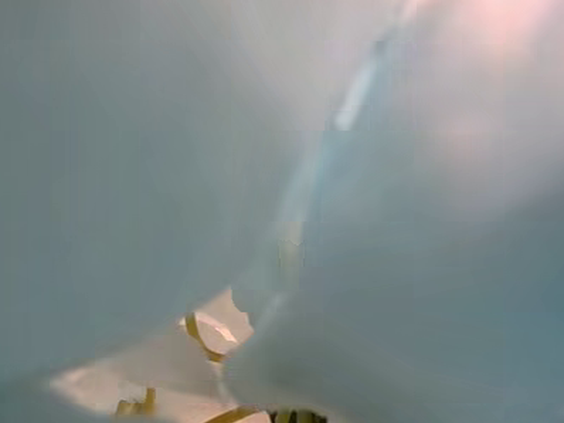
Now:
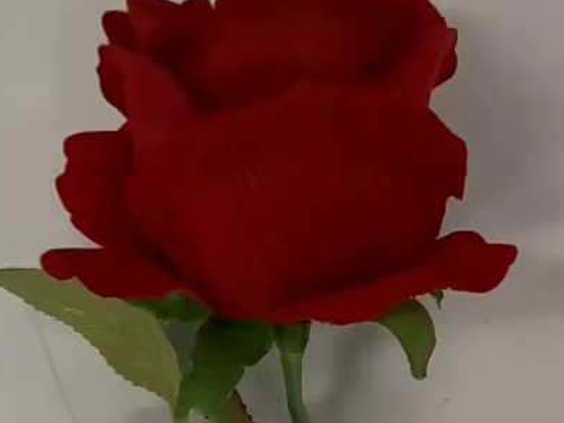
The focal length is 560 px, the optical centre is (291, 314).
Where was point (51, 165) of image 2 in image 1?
out of view
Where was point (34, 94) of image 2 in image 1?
out of view
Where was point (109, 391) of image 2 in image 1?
out of view
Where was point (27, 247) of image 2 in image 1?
out of view
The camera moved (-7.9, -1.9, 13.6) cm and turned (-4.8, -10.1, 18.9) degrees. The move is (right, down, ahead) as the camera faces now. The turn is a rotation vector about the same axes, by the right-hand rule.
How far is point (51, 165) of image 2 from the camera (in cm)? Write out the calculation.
Same point in image 1: out of view, so can't triangulate
Depth: about 17.2 cm
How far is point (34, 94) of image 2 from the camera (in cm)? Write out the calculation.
Same point in image 1: out of view, so can't triangulate
Depth: about 16.8 cm
